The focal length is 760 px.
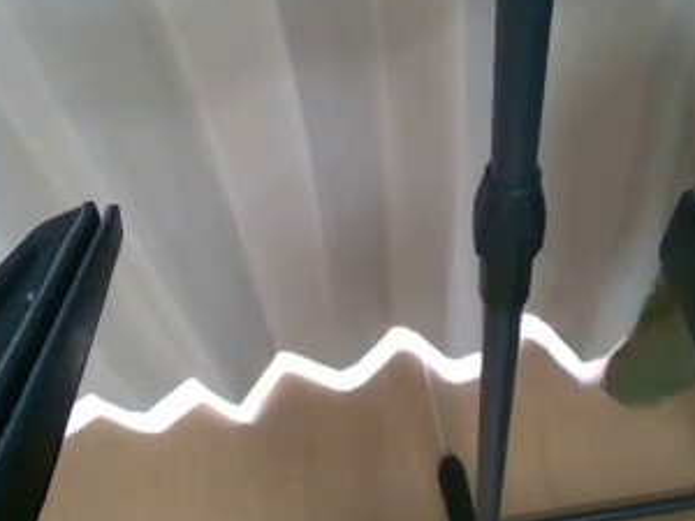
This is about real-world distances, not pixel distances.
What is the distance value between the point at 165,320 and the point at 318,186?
12.00 inches

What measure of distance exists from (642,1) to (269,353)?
2.142 feet

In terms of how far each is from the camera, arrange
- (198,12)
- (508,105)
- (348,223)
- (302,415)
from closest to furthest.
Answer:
(508,105) → (198,12) → (348,223) → (302,415)

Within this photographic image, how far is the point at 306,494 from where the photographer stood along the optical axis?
1063mm

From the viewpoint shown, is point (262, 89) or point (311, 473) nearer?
point (262, 89)

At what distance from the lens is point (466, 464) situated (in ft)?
3.439

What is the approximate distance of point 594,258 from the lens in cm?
96.3

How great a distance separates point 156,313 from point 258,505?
31.4cm

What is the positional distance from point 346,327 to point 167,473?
1.157 ft

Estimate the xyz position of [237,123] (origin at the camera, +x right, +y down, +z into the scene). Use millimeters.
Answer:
(-112, -138, 759)

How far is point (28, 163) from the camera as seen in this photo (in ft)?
2.529

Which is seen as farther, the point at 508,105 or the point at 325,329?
the point at 325,329

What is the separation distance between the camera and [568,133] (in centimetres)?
80.7

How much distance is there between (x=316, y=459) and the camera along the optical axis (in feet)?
3.587

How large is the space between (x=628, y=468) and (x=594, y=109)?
0.503 m

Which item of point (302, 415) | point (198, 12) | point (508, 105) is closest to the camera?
point (508, 105)

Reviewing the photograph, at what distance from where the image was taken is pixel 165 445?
3.756 ft

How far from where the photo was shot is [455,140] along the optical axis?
805mm

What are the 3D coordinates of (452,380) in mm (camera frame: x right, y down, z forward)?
(154, 179, 1134)

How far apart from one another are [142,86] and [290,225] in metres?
0.244

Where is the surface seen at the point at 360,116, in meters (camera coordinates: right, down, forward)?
(0.011, -0.146, 0.772)

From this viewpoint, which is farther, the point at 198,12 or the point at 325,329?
the point at 325,329

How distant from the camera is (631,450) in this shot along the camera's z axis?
1.027 m
